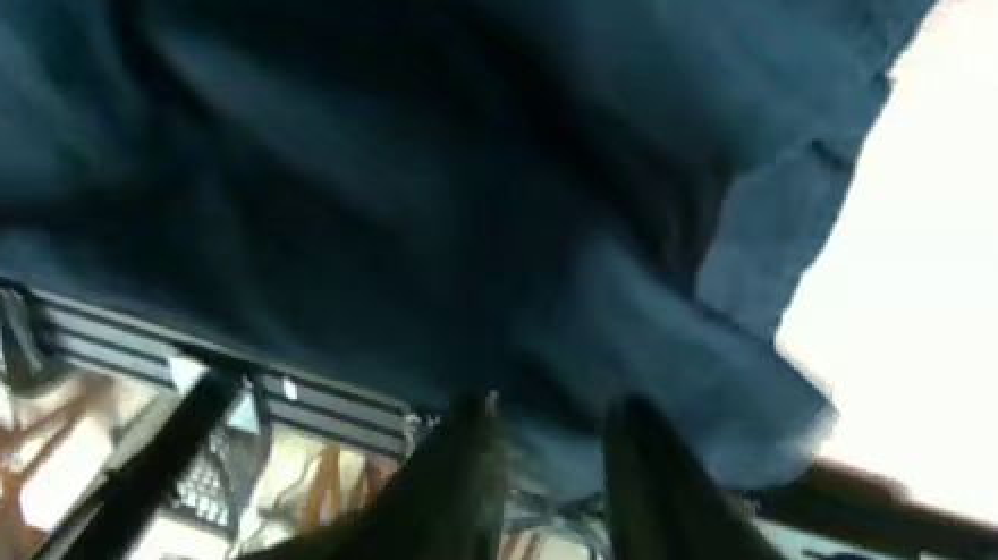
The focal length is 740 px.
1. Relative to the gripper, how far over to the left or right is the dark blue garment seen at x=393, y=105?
4.4 cm to the left
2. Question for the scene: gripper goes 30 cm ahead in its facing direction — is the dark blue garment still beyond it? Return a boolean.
false
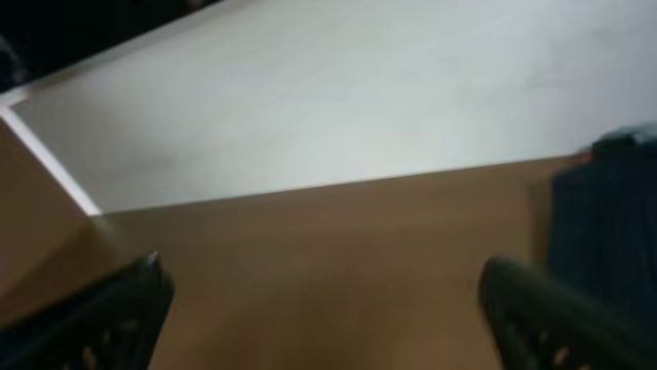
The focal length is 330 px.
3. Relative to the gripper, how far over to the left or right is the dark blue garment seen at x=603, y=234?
28.6 cm to the right
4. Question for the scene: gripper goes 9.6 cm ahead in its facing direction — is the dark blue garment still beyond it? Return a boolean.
true
